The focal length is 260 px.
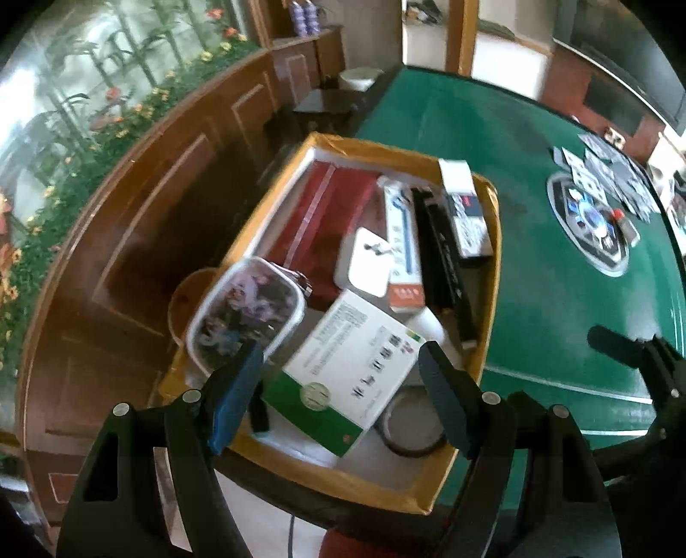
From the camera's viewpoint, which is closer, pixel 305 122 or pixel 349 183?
pixel 349 183

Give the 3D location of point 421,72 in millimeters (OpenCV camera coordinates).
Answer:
(217, -559, 519)

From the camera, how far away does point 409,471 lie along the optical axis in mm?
166

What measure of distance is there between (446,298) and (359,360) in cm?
10.0

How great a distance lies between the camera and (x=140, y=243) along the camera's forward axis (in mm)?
691

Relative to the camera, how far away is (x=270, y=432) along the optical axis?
189 millimetres

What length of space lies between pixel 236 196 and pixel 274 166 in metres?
0.319

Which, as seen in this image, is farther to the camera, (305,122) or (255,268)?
(305,122)

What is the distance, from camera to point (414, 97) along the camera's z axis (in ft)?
1.431

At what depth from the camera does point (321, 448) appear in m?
0.183

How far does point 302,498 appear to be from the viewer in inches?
6.67

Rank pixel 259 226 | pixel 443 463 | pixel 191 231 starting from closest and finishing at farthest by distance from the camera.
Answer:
pixel 443 463 < pixel 259 226 < pixel 191 231

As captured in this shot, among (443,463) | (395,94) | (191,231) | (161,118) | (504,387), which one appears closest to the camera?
(443,463)

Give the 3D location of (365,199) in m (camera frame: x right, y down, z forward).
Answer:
(0.027, -0.085, 0.265)

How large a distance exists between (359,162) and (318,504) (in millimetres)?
354

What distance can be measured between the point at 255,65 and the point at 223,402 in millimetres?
1343

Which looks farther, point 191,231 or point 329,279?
point 191,231

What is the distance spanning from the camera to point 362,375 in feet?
0.553

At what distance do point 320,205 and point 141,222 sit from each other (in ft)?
2.496

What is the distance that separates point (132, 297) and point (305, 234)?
0.815 meters

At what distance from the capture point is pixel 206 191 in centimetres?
92.6

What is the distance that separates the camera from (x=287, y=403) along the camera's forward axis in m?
0.166

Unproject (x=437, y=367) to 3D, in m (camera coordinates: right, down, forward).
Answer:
(0.038, 0.033, 0.094)
